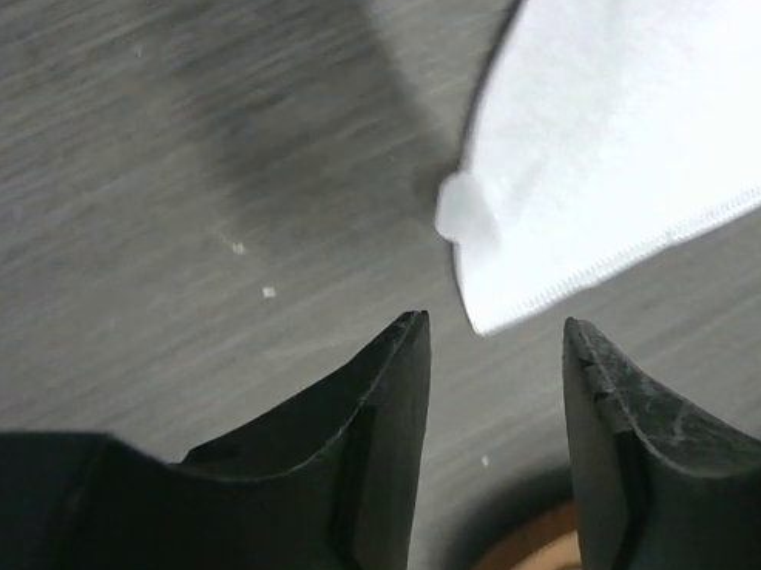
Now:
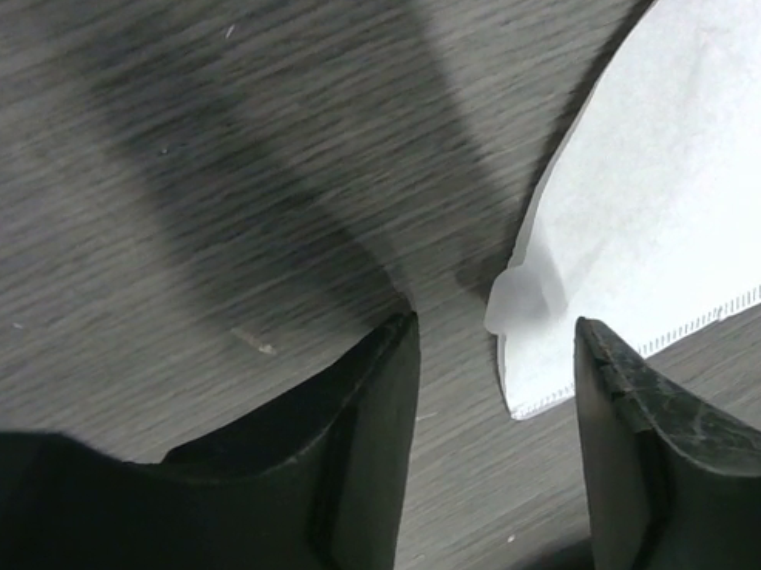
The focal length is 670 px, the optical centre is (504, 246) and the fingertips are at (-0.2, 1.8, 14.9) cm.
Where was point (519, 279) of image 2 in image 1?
[469, 189]
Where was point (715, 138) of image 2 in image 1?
[645, 56]
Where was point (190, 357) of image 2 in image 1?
[171, 252]
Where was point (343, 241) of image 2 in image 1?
[303, 146]
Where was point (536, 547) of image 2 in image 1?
[510, 472]
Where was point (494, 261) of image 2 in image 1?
[444, 169]
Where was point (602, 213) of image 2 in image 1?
[542, 127]
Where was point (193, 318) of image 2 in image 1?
[172, 214]
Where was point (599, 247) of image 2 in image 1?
[543, 161]
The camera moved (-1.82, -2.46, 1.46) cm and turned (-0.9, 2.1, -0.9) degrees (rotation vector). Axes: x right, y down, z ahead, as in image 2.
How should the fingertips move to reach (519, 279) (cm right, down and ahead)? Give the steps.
Same point in image 1: (469, 189)
Lens distortion: small
Corrected for the turn = (469, 189) rotated by (0.9, -2.1, 0.9) degrees = (445, 177)
Disparity in y = 177 − 279 = -102 px
Pixels from centre = 177 − 246 = -69 px
Depth = (focal length × move down − pixels from centre × move ahead) / disparity = (670 × (-2.46) − (-69) × 1.46) / (-102) = (-1648.2 − (-100.74)) / (-102) = -1547.46 / (-102) = 15.2 cm
Right of the camera = (x − centre x) × depth / focal length = (519 − 504) × 15.2 / 670 = 0.3 cm
Down from the camera = (y − centre y) × depth / focal length = (279 − 246) × 15.2 / 670 = 0.7 cm
Offset = (right, down, depth) − fingertips = (0.3, 0.7, 15.2) − (-0.2, 1.8, 14.9) = (0.5, -1.1, 0.3) cm
Between the fingers? maybe
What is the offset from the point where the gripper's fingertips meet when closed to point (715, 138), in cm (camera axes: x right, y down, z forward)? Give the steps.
Same point in image 1: (645, 56)
Lens distortion: small
Corrected for the turn = (645, 56) rotated by (0.9, -2.1, 0.9) degrees = (623, 48)
Disparity in x = 623 − 715 = -92 px
Pixels from centre = 623 − 504 = 119 px
Depth = (focal length × move right − pixels from centre × move ahead) / disparity = (670 × (-1.82) − 119 × 1.46) / (-92) = (-1219.4 − 173.74) / (-92) = -1393.14 / (-92) = 15.1 cm
Right of the camera = (x − centre x) × depth / focal length = (715 − 504) × 15.1 / 670 = 4.8 cm
Down from the camera = (y − centre y) × depth / focal length = (138 − 246) × 15.1 / 670 = -2.4 cm
Offset = (right, down, depth) − fingertips = (4.8, -2.4, 15.1) − (-0.2, 1.8, 14.9) = (5.0, -4.2, 0.2) cm
Between the fingers? no
